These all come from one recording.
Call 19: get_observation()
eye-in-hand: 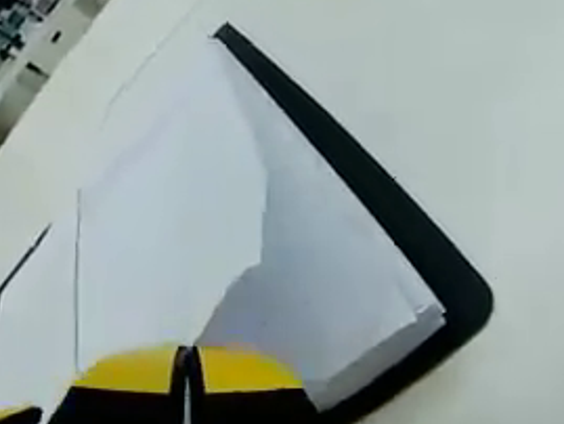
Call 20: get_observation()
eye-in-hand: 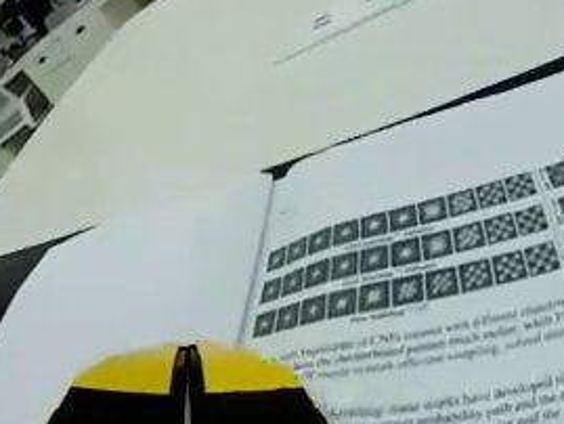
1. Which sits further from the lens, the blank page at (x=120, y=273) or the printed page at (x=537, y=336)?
blank page
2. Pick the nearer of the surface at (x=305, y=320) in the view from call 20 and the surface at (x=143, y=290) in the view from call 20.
surface at (x=305, y=320) in the view from call 20
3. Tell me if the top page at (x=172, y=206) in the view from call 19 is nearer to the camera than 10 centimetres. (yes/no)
No.
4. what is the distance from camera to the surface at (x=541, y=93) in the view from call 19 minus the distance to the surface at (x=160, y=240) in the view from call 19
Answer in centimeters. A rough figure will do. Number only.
-10
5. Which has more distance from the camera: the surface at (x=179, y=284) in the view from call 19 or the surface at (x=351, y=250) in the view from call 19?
surface at (x=179, y=284) in the view from call 19
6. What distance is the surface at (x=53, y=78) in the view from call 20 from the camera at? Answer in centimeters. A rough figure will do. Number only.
230
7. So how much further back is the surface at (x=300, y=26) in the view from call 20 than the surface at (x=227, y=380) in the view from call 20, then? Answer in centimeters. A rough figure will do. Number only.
21
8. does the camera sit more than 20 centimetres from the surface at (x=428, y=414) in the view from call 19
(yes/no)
No.
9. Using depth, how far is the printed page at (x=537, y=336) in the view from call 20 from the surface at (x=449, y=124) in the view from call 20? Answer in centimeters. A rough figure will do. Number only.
8
